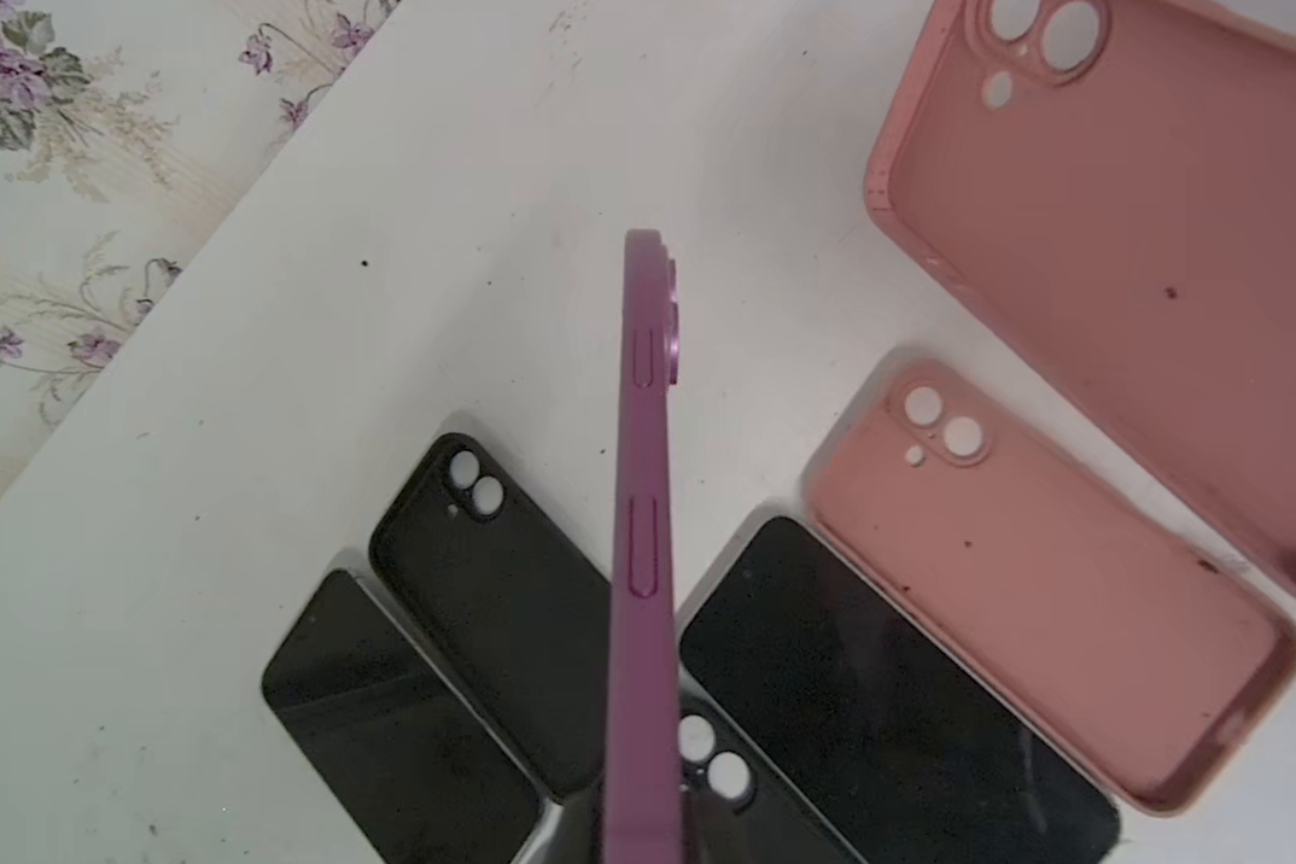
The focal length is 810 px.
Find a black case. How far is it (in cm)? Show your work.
Position in the image: (500, 590)
Edges: (446, 669), (582, 553)
Apparent span = sqrt((582 - 446)^2 + (669 - 553)^2) = 179 px
Real span: about 7.8 cm
Distance from the camera = focal length * real span / apparent span = 810 * 7.8 / 179 = 35.3 cm
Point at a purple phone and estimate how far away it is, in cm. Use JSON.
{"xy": [644, 671], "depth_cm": 9.2}
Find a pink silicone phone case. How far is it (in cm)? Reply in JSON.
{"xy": [1272, 249], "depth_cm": 17.0}
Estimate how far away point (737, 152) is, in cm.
36.9
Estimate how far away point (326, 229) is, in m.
0.451
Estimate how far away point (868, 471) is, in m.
0.314
